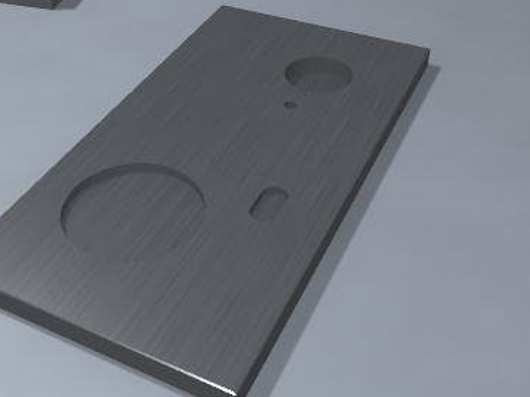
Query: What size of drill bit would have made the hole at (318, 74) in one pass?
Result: Approx. 3.0 cm.
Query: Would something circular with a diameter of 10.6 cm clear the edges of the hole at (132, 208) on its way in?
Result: No.
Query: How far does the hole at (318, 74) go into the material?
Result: Approx. 0.8 cm.
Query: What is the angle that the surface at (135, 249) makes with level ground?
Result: Approx. 0°.
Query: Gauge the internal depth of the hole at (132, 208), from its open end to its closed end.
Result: Approx. 0.4 cm.
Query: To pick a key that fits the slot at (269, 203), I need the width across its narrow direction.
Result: Approx. 1.0 cm.
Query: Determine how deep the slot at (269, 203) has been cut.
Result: Approx. 0.3 cm.
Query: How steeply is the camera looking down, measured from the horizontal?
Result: Approx. 42°.
